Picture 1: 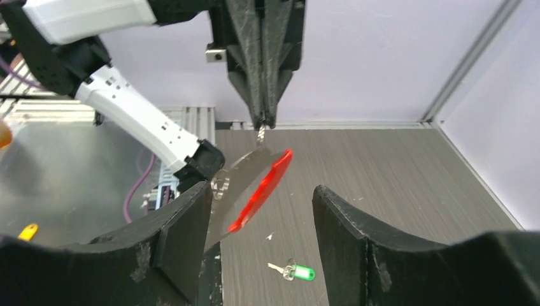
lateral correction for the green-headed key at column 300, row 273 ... right
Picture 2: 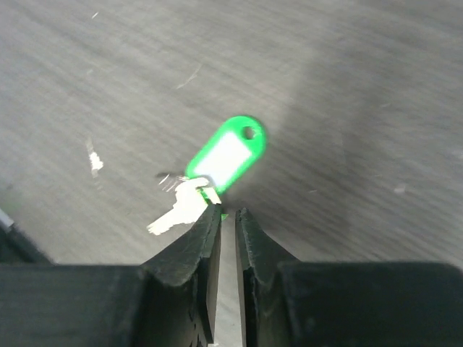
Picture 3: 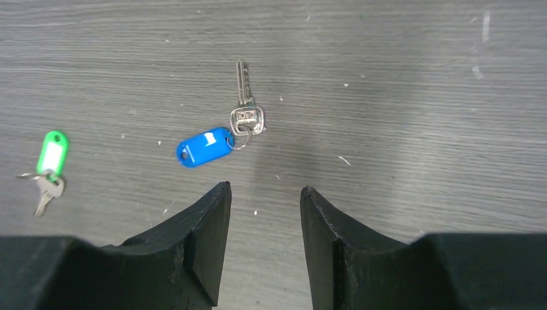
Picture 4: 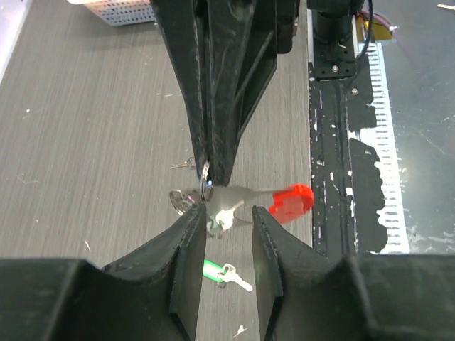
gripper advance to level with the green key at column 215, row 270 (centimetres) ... 10.1
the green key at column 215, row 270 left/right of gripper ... left
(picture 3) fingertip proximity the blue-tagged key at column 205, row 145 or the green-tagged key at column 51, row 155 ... blue-tagged key
